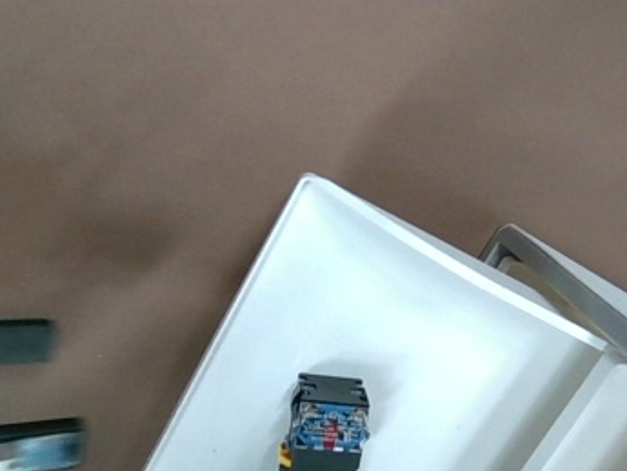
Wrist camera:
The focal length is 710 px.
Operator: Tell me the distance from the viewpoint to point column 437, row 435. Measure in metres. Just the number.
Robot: 0.361
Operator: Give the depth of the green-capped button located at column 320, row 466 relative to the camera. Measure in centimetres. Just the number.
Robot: 32.9
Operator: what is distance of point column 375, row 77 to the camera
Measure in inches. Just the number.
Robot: 15.2
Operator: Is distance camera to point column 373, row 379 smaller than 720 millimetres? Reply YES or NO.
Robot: YES
